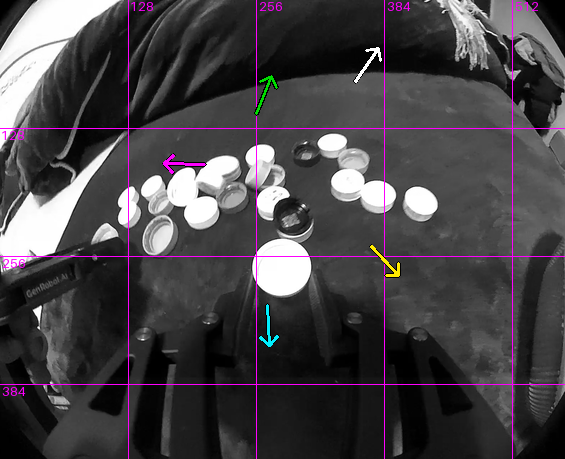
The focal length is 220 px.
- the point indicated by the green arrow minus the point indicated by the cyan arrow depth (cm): 19.8
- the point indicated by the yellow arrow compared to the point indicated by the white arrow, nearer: point indicated by the yellow arrow
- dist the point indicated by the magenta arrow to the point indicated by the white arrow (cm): 42.4
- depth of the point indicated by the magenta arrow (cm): 25.9
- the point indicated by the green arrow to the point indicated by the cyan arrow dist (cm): 40.5
